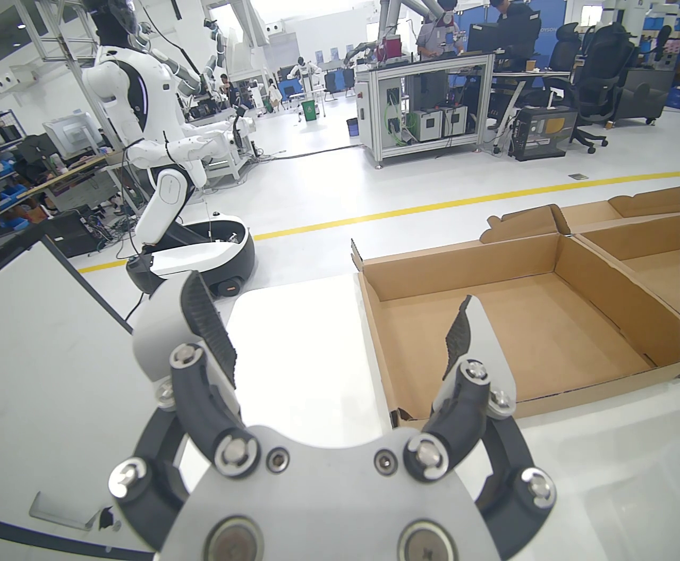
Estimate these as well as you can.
i need the depth for pixel (57,217)
Approx. 7.5ft.
i need the depth for pixel (436,90)
Approx. 9.1ft.
i need the depth for pixel (475,320)
Approx. 0.3ft.
i need the depth for pixel (443,164)
Approx. 8.4ft.
